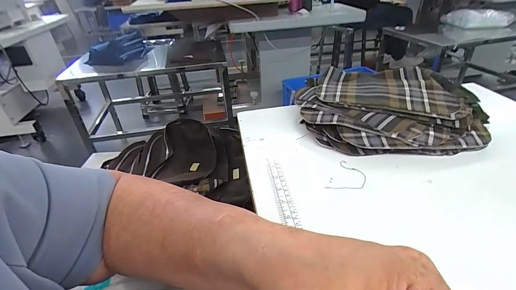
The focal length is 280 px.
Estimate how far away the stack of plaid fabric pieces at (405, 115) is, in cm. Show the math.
Endpoints: (300, 114), (486, 114)
True size: about 32.8 cm
Apparent size = 486 - 300 = 186 px
Depth = focal length * true size / apparent size = 280 * 32.8 / 186 = 49.4 cm
